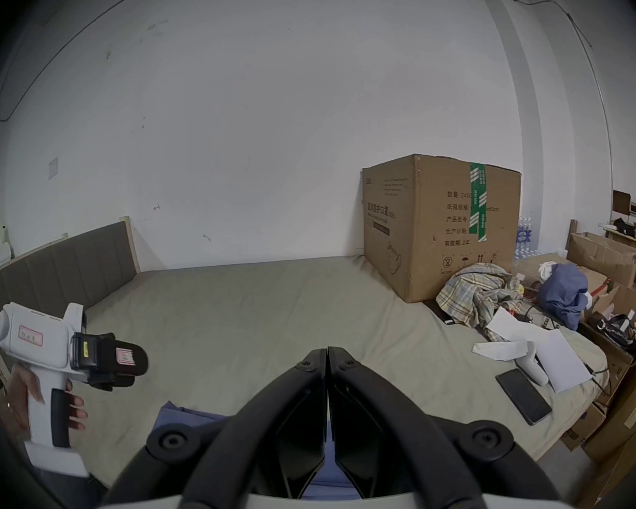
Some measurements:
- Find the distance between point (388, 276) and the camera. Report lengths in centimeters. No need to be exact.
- Approximately 89cm
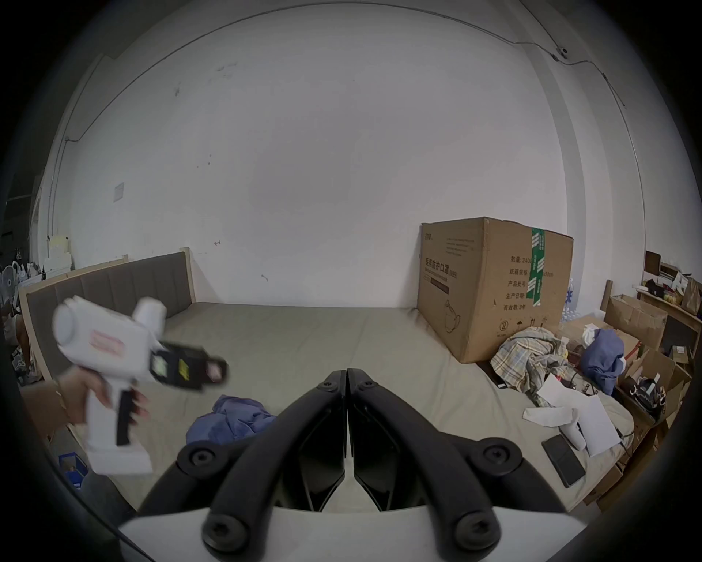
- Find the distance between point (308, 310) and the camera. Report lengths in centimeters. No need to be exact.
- Approximately 114cm
